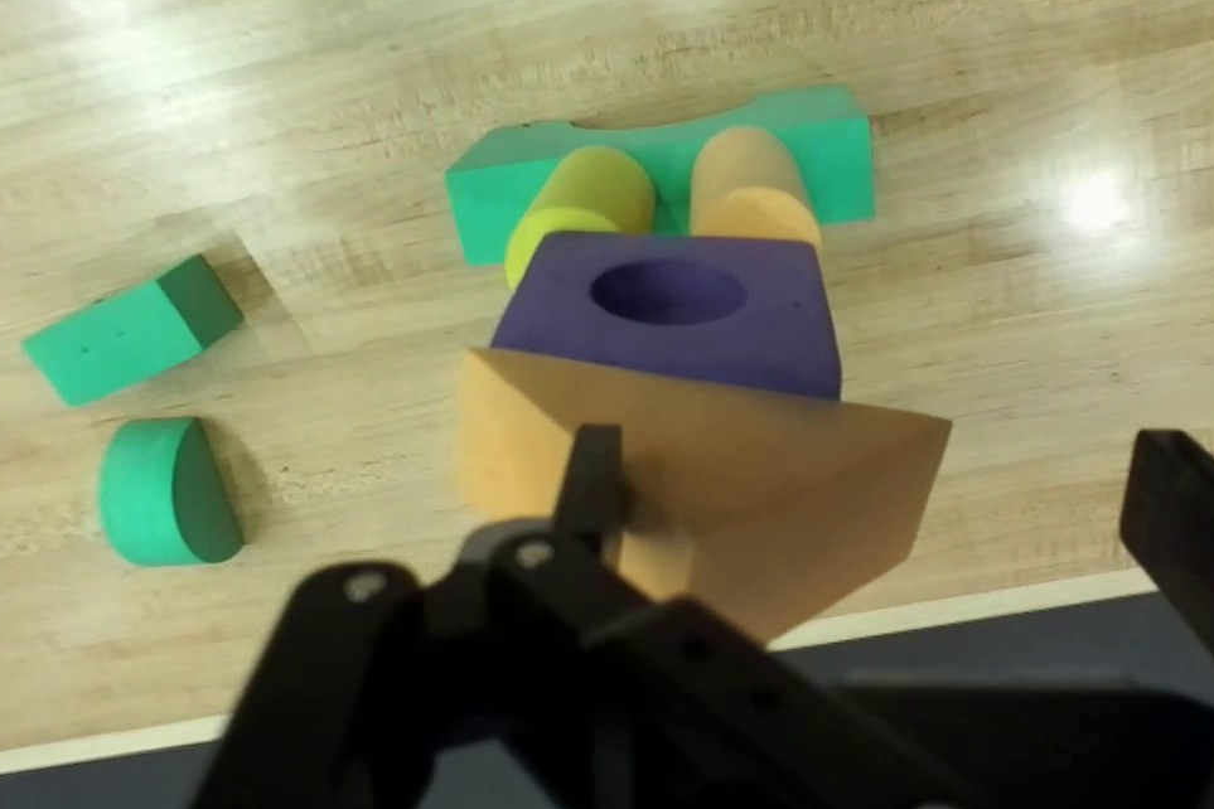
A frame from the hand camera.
With one ping from a sonar on the camera, would it pick up the echo off the partly hidden green block located at column 170, row 526 after the one off the orange block located at column 782, row 478? -> Yes.
Sliding a ruler held flat across the picture from its top edge downward, which of the orange block located at column 782, row 478 or the notched green block located at column 143, row 330 does the ruler reach first? -> The notched green block.
Should someone behind the camera, looking the same way, grab the partly hidden green block located at column 170, row 526 with their right or left hand if they want to reach across their body? -> Right.
If I tell you to grab whichever is farther left in the image, which do you take, the orange block located at column 782, row 478 or the notched green block located at column 143, row 330? -> The notched green block.
For someone standing across from the camera and looking straight back at it, is the orange block located at column 782, row 478 to the left or right of the partly hidden green block located at column 170, row 526? -> Left.
Pulling a blind down over this picture from the top, which disappears first: the orange block located at column 782, row 478 or the notched green block located at column 143, row 330? -> The notched green block.
